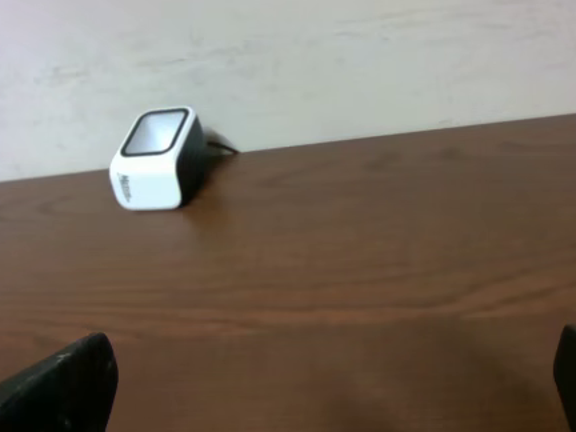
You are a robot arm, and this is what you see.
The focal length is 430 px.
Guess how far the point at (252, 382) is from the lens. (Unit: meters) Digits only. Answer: 0.292
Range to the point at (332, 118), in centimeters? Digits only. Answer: 58.3
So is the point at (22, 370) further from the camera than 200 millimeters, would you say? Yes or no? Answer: Yes.
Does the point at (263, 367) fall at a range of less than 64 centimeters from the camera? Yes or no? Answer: Yes.
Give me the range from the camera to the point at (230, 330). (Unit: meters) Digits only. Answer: 0.336
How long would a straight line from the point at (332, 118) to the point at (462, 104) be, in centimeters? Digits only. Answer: 17.1
